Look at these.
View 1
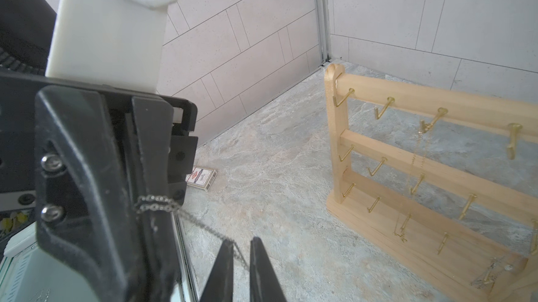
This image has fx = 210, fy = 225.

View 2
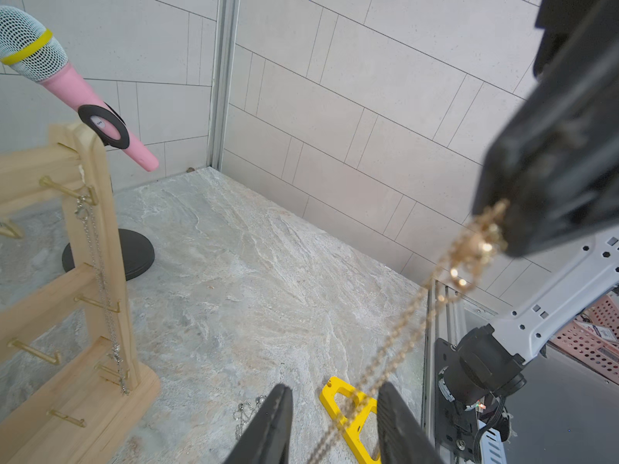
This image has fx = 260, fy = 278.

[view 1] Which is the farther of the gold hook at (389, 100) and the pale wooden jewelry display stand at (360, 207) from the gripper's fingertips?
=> pale wooden jewelry display stand
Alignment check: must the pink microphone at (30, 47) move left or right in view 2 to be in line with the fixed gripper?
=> right
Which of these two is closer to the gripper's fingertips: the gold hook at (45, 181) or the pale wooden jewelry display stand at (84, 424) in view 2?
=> gold hook
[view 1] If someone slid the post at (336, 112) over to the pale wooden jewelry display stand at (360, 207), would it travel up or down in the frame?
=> down
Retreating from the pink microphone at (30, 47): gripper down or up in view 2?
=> down
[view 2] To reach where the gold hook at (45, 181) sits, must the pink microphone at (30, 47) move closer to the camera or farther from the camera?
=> closer
